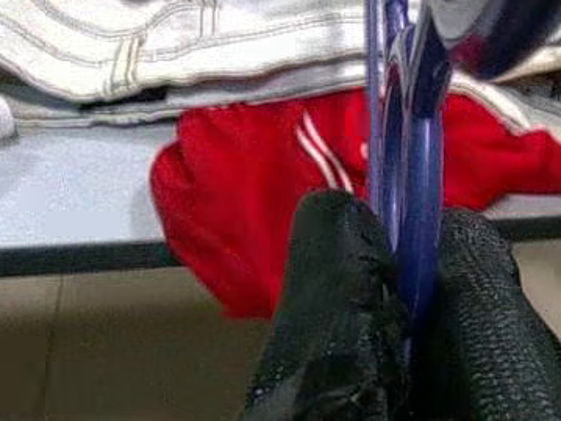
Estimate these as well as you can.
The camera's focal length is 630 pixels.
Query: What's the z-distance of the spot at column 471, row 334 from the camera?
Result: About 61 mm
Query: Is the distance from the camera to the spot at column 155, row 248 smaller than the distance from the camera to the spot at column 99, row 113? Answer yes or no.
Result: Yes
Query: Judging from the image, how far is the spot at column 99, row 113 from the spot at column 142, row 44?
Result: About 48 mm
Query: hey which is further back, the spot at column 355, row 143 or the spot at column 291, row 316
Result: The spot at column 355, row 143
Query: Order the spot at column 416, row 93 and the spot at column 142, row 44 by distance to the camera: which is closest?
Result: The spot at column 416, row 93
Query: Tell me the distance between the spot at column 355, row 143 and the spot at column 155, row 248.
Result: About 88 mm
